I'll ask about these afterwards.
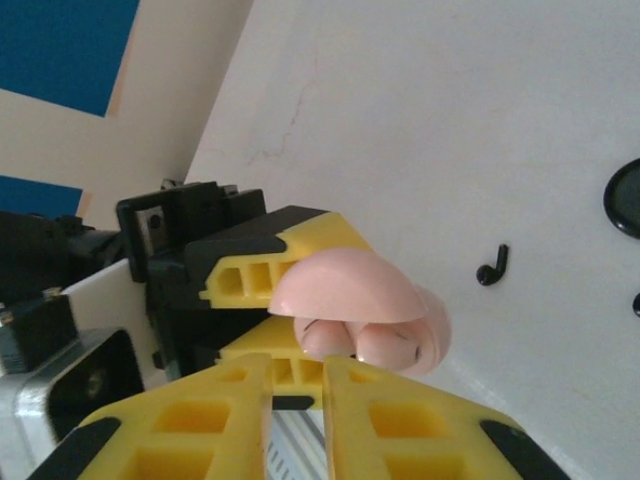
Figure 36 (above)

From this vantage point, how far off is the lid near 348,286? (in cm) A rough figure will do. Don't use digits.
Fourteen centimetres

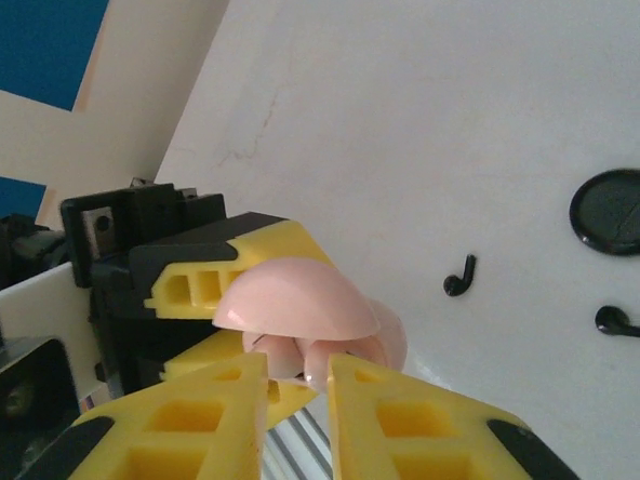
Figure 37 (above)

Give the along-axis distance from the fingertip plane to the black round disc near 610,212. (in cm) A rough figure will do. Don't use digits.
Fourteen centimetres

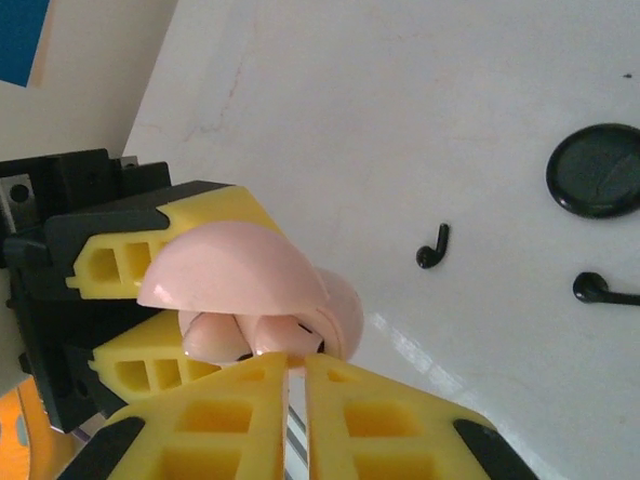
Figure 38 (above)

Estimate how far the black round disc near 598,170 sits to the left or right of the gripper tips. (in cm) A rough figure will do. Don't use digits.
Right by fifteen centimetres

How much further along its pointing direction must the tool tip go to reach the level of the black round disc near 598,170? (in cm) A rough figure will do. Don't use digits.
Fourteen centimetres

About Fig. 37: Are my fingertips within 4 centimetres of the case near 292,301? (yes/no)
Yes

